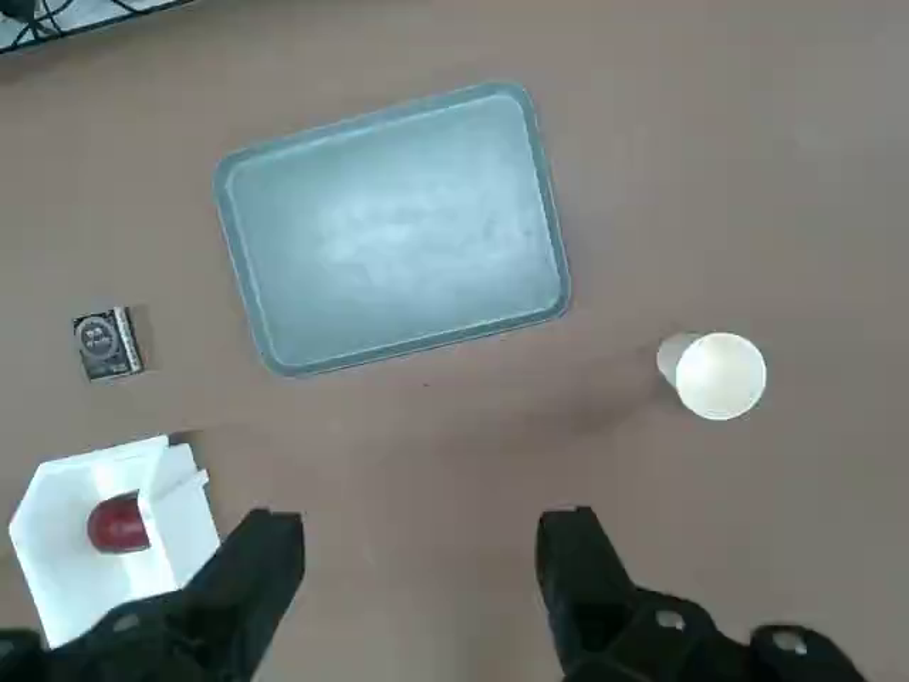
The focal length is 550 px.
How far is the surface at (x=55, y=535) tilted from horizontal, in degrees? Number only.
87
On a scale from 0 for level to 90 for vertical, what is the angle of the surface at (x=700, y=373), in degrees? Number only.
3
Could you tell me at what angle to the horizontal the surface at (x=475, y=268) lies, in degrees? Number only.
0
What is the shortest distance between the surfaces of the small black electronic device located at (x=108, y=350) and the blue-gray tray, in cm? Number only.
12.9
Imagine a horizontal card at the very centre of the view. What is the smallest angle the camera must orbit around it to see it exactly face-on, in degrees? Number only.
8
